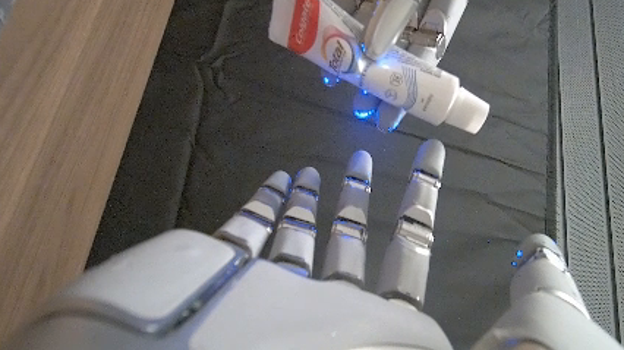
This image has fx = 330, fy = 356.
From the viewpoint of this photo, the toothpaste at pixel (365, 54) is 0.172 m away.
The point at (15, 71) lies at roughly 0.295 m from the camera.
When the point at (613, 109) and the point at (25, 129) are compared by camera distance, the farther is the point at (613, 109).
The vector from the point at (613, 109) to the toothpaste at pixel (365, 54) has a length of 1.674 m.
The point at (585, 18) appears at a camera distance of 1.497 m.
